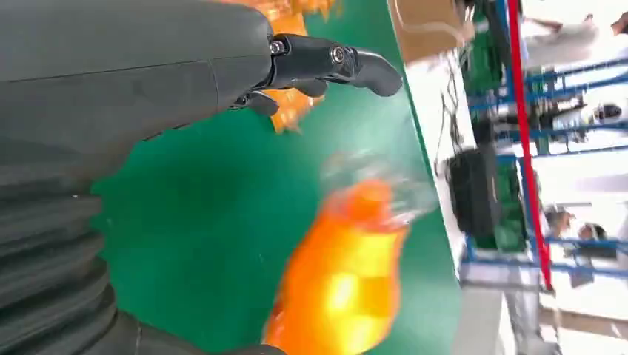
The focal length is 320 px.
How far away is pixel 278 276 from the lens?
0.372m

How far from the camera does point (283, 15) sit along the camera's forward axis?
0.390 metres

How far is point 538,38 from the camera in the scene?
2.444 metres

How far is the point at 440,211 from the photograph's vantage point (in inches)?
32.82

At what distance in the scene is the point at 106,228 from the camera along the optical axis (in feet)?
0.773

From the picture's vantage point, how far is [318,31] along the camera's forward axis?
454mm

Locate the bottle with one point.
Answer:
(341,281)

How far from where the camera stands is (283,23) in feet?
1.277
